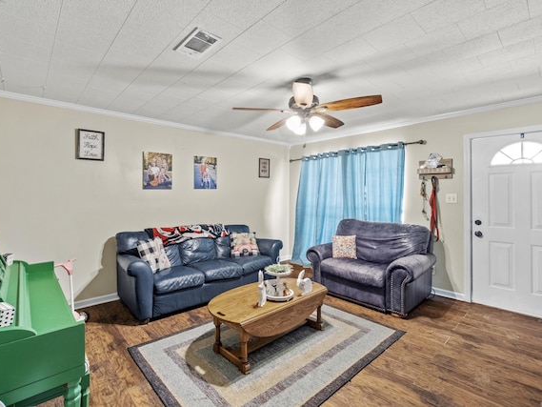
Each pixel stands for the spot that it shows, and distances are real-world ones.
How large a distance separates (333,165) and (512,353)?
3276 millimetres

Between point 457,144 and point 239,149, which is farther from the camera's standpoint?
point 239,149

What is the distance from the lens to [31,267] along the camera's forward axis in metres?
2.22

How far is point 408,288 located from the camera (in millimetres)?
3212

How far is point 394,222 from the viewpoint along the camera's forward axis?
13.8ft

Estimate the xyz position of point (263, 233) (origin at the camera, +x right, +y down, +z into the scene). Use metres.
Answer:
(-0.15, 0.55, 5.42)

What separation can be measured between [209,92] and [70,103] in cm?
168

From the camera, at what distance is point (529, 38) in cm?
202

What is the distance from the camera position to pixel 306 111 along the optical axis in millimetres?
2696

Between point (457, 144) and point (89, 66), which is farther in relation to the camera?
point (457, 144)

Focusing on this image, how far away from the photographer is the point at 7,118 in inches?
114

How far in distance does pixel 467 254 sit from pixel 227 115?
3.55 meters

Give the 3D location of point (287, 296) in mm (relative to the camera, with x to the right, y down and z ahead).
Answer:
(139, 822, 2547)

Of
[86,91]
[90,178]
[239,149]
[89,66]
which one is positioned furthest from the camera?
[239,149]

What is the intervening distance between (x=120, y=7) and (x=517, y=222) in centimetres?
431

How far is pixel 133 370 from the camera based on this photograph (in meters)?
2.19

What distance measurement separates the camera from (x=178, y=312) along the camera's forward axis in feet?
10.8

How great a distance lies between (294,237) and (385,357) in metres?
3.28

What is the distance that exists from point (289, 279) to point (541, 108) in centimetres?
331

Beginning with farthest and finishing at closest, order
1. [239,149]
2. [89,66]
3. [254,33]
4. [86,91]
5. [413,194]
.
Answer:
[239,149] > [413,194] > [86,91] > [89,66] > [254,33]

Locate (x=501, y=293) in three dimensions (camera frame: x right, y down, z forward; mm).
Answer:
(2732, 1063, 3536)

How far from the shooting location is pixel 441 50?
2.16 meters

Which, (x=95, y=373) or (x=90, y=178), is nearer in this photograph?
(x=95, y=373)
